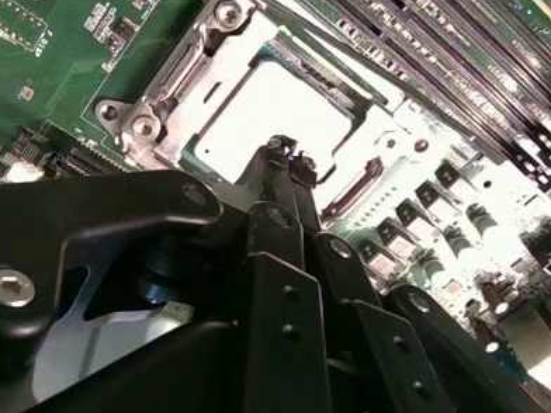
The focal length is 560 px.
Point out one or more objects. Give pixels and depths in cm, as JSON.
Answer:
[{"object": "cpu", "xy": [271, 106], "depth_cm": 18.2}]

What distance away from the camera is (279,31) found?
0.173m

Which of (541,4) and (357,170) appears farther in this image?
(357,170)

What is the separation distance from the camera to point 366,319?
0.098 metres

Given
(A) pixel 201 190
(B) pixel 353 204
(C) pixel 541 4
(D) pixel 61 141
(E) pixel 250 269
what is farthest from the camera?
(B) pixel 353 204

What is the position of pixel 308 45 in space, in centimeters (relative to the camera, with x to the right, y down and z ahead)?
(1.0, -5.1, 17.8)

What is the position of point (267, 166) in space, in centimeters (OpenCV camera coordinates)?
(-0.2, -1.1, 15.2)

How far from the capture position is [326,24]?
176 millimetres

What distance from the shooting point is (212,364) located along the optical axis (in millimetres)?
80

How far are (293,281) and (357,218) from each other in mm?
122

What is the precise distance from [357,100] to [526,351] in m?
0.127

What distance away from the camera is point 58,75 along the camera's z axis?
7.01 inches

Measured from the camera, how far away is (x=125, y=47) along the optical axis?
0.176m

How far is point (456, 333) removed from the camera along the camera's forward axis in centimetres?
11.5

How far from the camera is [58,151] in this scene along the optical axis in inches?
6.99

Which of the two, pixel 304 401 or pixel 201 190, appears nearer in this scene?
pixel 304 401

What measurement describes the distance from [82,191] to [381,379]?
0.059 meters
